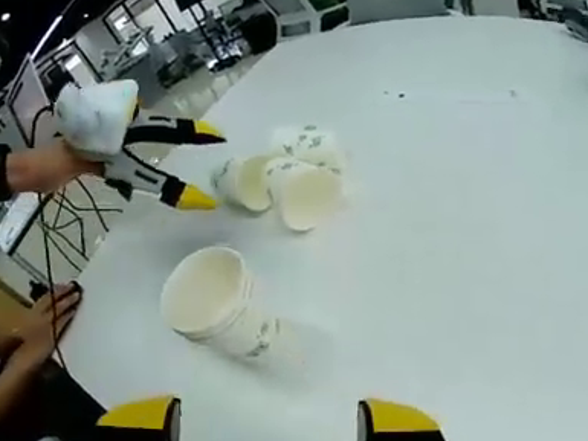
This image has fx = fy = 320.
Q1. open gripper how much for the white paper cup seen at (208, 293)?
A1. 6.2 cm.

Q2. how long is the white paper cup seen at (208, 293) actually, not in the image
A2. 8.9 cm.

